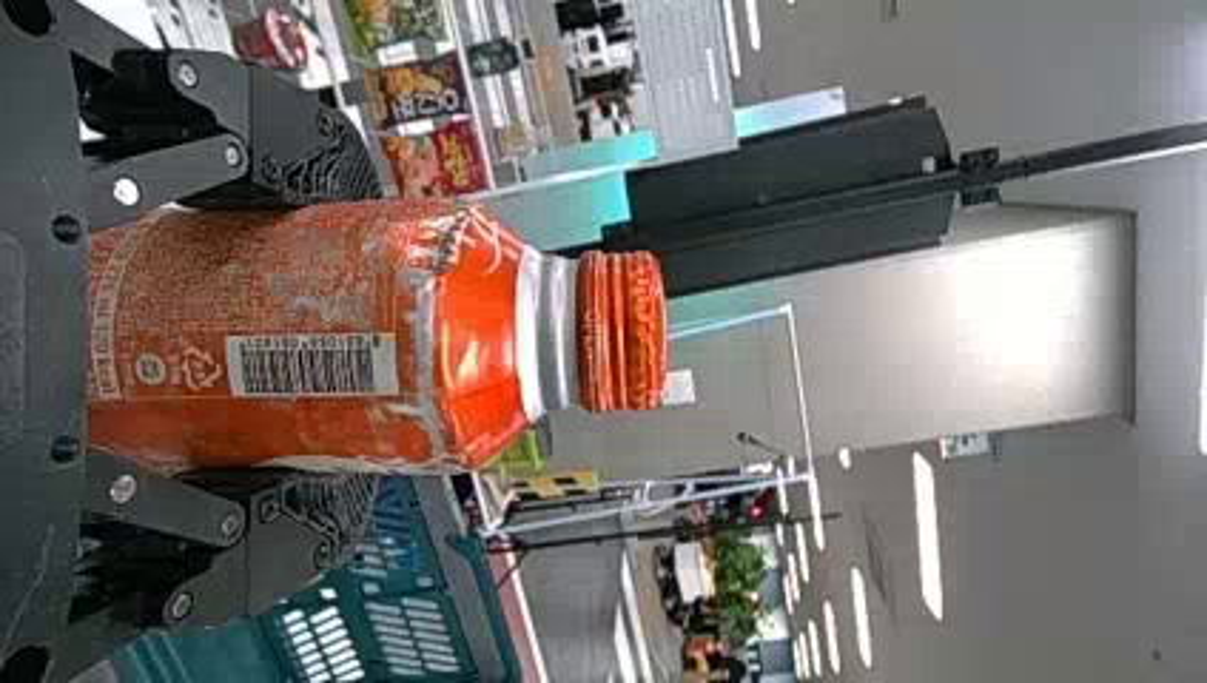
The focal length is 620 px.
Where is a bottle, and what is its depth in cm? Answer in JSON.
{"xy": [325, 328], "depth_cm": 12.6}
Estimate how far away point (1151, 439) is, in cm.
202.8
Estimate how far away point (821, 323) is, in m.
2.15
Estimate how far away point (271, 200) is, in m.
0.14
